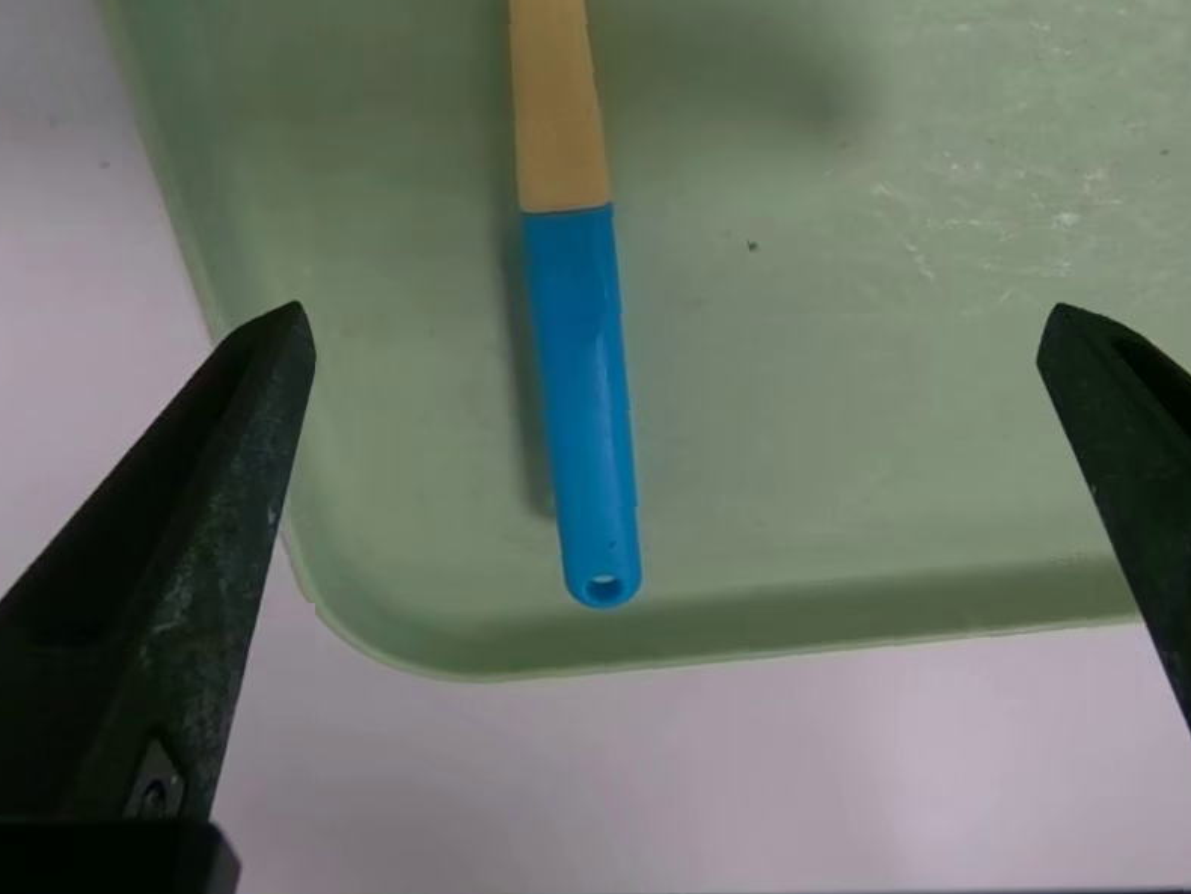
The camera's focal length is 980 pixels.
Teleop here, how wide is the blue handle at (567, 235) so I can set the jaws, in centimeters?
1.4 cm
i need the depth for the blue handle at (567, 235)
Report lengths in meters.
0.147 m
